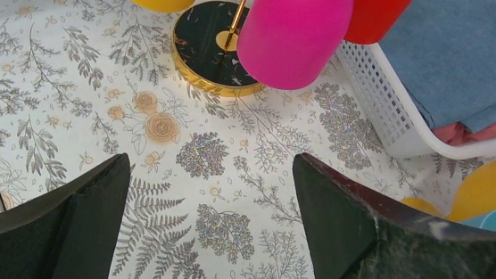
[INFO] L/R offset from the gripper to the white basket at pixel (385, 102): right: 20.9 centimeters
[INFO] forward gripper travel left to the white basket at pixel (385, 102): 20.3 centimeters
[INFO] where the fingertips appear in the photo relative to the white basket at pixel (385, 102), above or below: below
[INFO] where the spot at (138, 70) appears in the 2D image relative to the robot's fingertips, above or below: above
